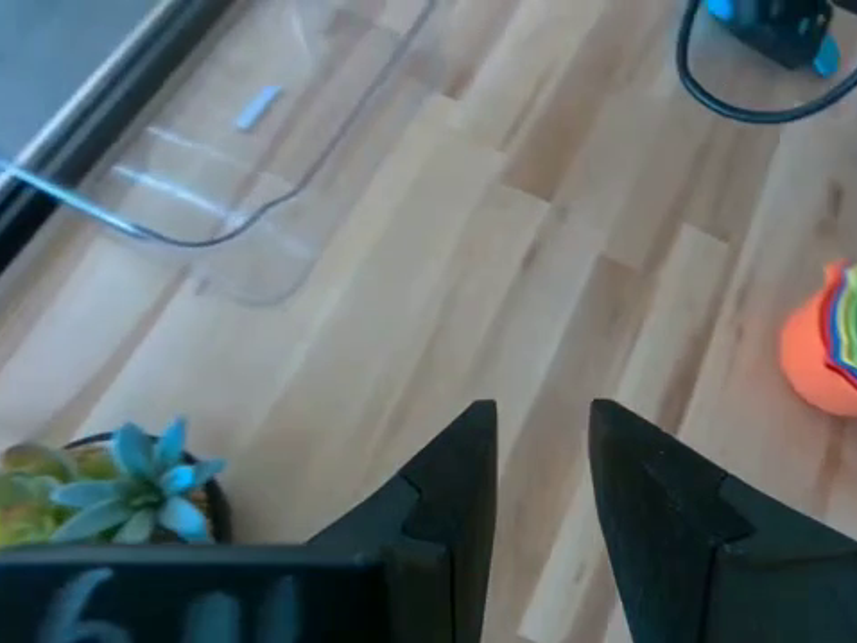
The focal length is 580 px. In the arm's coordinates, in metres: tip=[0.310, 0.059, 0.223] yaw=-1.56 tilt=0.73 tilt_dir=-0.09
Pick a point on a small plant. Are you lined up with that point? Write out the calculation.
Small plant: at (131, 504)
Where the gripper would land if lowered straight down: (482, 513)
Gap right in the image ≈ -0.144 m
Gap up in the image ≈ -0.003 m
Image right, in the arm's axes = (cos(yaw), sin(yaw)) = (cos(-1.56), sin(-1.56)) = (0.011, -1.000)
Image up, in the arm's axes = (-sin(yaw), cos(yaw)) = (1.000, 0.011)
Move = gap right · image right + gap up · image up = -0.144 · (0.011, -1.000) + (-0.003) · (1.000, 0.011) = (-0.005, 0.144) m
Target = tip + move = (0.310, 0.059) + (-0.005, 0.144) = (0.305, 0.203) m
Distance to move = √((-0.005)² + 0.144²) = 0.144 m
Lined up (within 0.02 m)? 0.144 ≥ 0.02, so no
